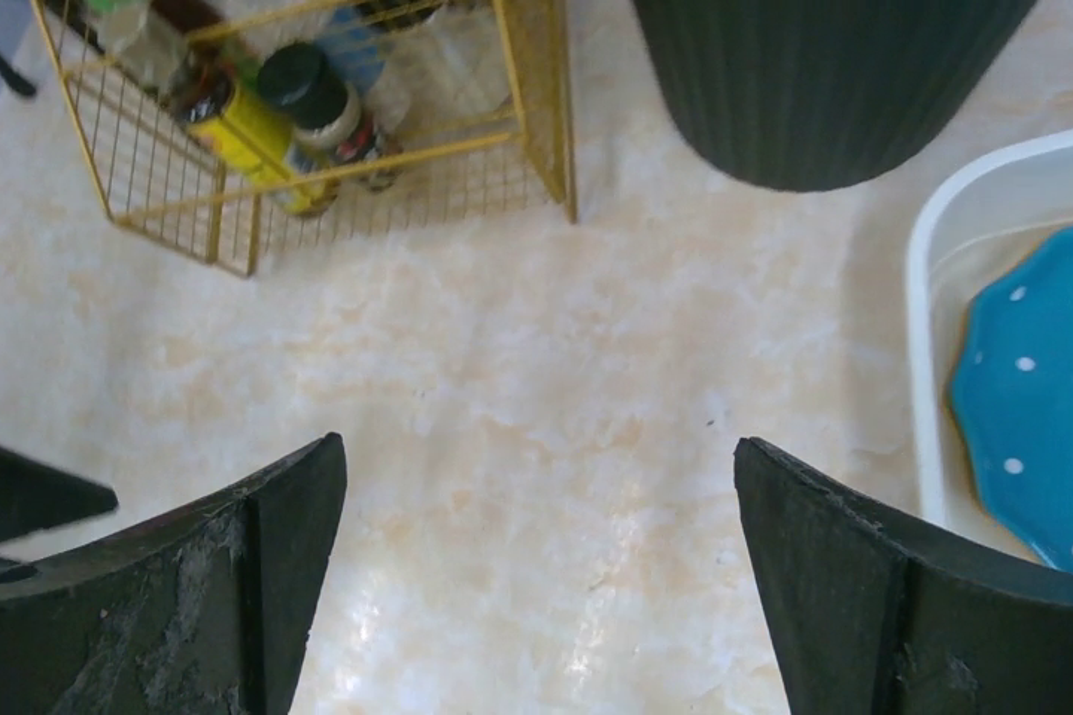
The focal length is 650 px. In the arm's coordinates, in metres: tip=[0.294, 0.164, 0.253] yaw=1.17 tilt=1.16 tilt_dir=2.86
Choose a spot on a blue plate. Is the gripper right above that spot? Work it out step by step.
Blue plate: pixel (1070, 371)
Spot straight below the gripper: (657, 505)
Error right in the image ≈ 0.203 m
Error up in the image ≈ 0.057 m
Image right, in the arm's axes = (cos(yaw), sin(yaw)) = (cos(1.17), sin(1.17)) = (0.390, 0.921)
Image up, in the arm's axes = (-sin(yaw), cos(yaw)) = (-0.921, 0.390)
Move = error right · image right + error up · image up = 0.203 · (0.390, 0.921) + 0.057 · (-0.921, 0.390) = (0.027, 0.209) m
Goal = tip + move = (0.294, 0.164) + (0.027, 0.209) = (0.321, 0.373) m
Distance to move = √(0.027² + 0.209²) = 0.211 m
Lined up (within 0.02 m)? 0.211 ≥ 0.02, so no
